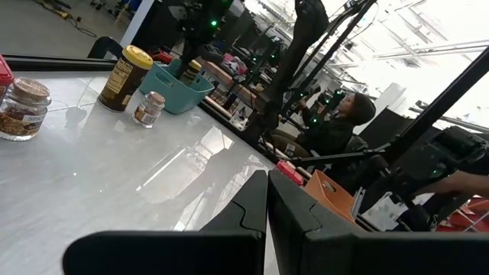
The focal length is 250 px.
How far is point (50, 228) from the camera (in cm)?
21.8
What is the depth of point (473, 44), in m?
3.12
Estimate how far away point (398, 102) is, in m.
3.83
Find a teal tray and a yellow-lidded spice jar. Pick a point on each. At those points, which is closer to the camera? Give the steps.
Teal tray: at (182, 95), depth ≈ 55.5 cm
Yellow-lidded spice jar: at (134, 63), depth ≈ 40.2 cm
Compare the depths: 40.2 < 55.5
Answer: yellow-lidded spice jar
